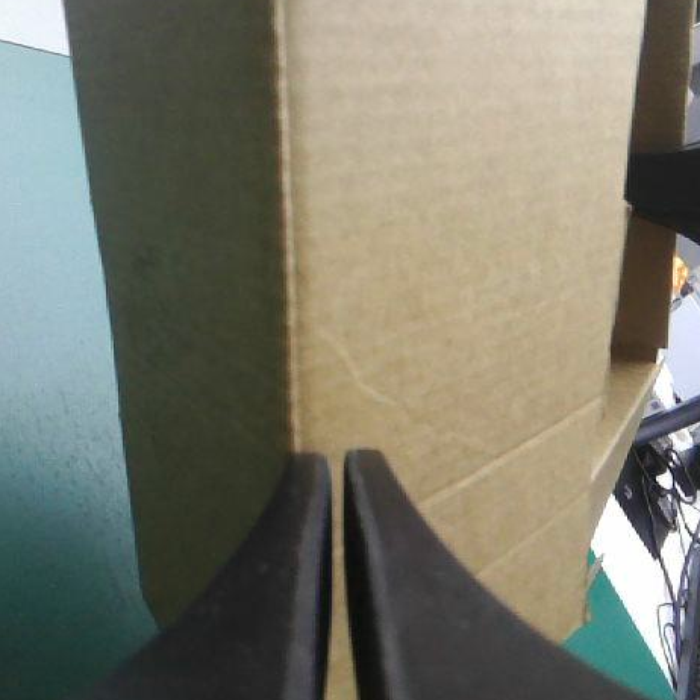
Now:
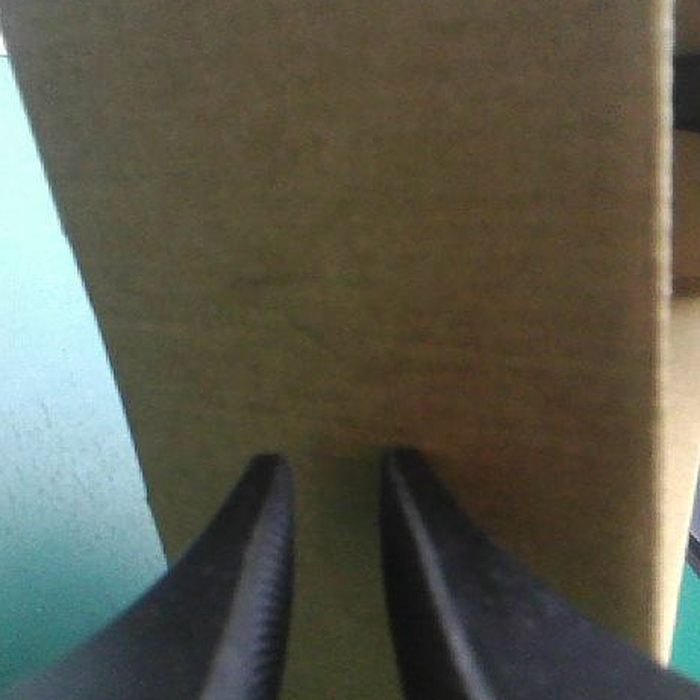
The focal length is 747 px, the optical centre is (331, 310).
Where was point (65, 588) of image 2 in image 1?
[75, 567]
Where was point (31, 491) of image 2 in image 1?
[48, 473]
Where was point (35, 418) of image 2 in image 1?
[54, 405]
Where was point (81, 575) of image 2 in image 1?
[89, 555]
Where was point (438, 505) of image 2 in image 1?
on the gripper
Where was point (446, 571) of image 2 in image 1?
on the gripper
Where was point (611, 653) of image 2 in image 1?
on the gripper
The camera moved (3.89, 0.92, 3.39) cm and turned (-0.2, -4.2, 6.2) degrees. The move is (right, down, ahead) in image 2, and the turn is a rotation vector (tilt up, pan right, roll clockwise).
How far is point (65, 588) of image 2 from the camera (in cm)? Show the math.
Match in image 1: (75, 567)
Lens distortion: small
Corrected for the turn = (75, 567) rotated by (0.2, 4.2, -6.2) degrees = (163, 581)
Shift in x = 163 - 65 = 98 px
Pixels from centre = 163 - 331 = -168 px
Depth = (focal length × move right - pixels from centre × move ahead) / shift = (747 × 3.89 - (-168) × 3.39) / 98 = (2905.83 - (-569.52)) / 98 = 3475.35 / 98 = 35.5 cm
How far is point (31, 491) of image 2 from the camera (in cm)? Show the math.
Match in image 1: (48, 473)
Lens distortion: small
Corrected for the turn = (48, 473) rotated by (0.2, 4.2, -6.2) degrees = (128, 492)
Shift in x = 128 - 31 = 97 px
Pixels from centre = 128 - 331 = -203 px
Depth = (focal length × move right - pixels from centre × move ahead) / shift = (747 × 3.89 - (-203) × 3.39) / 97 = (2905.83 - (-688.17)) / 97 = 3594 / 97 = 37.1 cm
